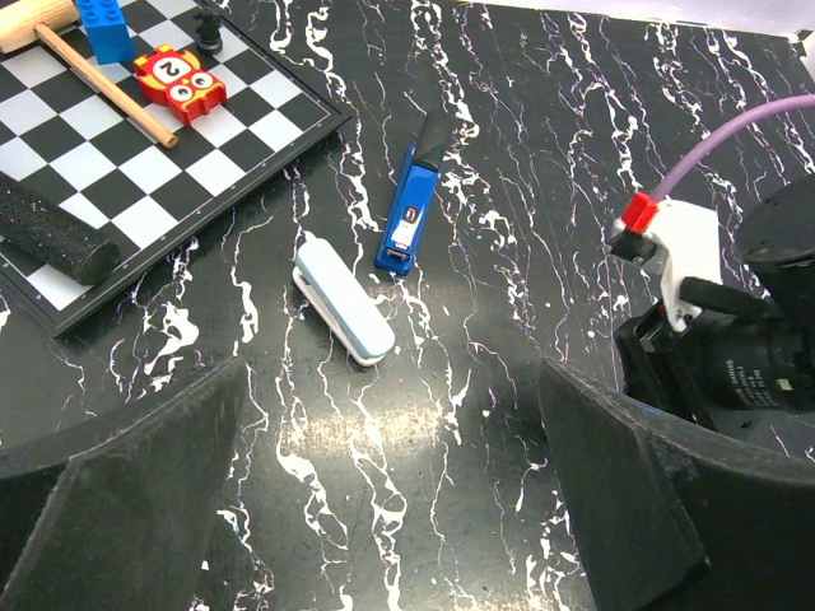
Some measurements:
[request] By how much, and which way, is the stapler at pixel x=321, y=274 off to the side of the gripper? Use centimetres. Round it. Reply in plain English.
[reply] To line the gripper up with the stapler at pixel x=321, y=274, it needs to move 6 cm left.
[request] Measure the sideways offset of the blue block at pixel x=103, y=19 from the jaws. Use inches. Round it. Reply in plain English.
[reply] In the left-right direction, the blue block at pixel x=103, y=19 is displaced from the claw by 10 in left.
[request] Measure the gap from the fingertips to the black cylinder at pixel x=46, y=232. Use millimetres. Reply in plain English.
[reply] From the end effector fingertips to the black cylinder at pixel x=46, y=232 it is 312 mm.
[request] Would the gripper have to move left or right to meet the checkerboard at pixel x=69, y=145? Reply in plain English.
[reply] With respect to the fingers, the checkerboard at pixel x=69, y=145 is located on the left.
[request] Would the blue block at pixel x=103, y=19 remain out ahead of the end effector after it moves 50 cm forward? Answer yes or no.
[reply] no
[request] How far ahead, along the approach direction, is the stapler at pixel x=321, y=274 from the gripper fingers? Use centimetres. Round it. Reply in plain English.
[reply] To be level with the stapler at pixel x=321, y=274, the gripper must still advance 18 cm.
